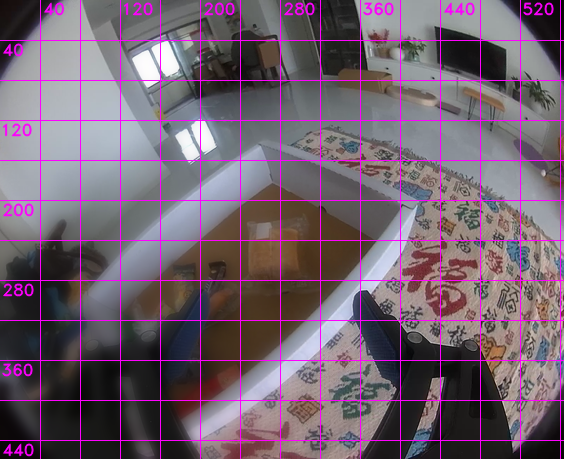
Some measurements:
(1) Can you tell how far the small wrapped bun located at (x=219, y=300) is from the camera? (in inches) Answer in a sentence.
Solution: The camera depth at the small wrapped bun located at (x=219, y=300) is 11.6 in.
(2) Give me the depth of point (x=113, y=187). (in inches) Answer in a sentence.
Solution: The estimated depth of point (x=113, y=187) from the camera is 56.5 in.
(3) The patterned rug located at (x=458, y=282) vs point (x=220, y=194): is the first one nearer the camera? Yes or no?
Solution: Yes
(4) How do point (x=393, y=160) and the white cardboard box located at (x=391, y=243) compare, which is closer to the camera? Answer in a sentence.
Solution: From the camera's viewpoint, the closer of point (x=393, y=160) and the white cardboard box located at (x=391, y=243) is the white cardboard box located at (x=391, y=243).
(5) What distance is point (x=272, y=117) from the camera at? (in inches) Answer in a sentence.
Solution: In camera coordinates, point (x=272, y=117) has a depth of 80.8 in.
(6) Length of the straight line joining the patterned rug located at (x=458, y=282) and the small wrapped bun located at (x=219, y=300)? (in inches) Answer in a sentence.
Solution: The 3D distance between the patterned rug located at (x=458, y=282) and the small wrapped bun located at (x=219, y=300) comes to 13.9 in.
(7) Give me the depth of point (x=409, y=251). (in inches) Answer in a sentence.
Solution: The distance between the camera and point (x=409, y=251) comes out to 11.2 in.
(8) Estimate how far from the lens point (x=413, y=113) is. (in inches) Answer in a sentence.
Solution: In camera coordinates, point (x=413, y=113) has a depth of 61.0 in.
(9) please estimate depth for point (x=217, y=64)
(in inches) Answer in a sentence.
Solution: From the look of it, point (x=217, y=64) is 120.7 in from the camera.
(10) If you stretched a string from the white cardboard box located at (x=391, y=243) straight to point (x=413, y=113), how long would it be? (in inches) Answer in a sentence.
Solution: In the real scene, the white cardboard box located at (x=391, y=243) and point (x=413, y=113) are separated by 83.9 in, point to point.
